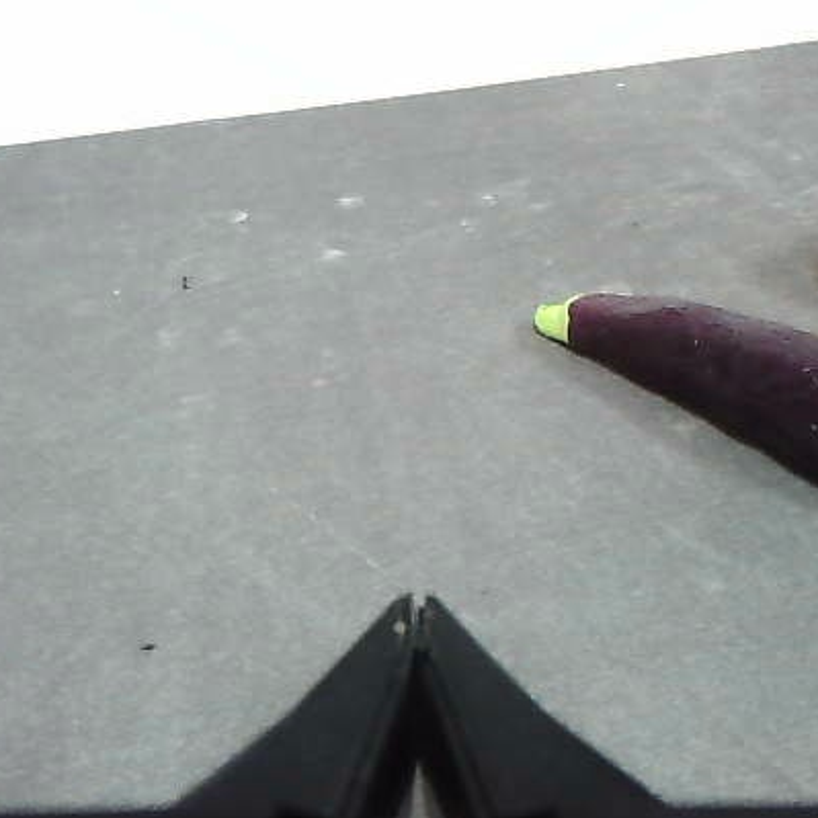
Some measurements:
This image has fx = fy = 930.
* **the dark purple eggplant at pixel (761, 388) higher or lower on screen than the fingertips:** higher
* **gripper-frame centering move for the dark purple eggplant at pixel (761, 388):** right by 11.5 centimeters, down by 2.1 centimeters
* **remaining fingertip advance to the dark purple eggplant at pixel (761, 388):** 18.2 centimeters
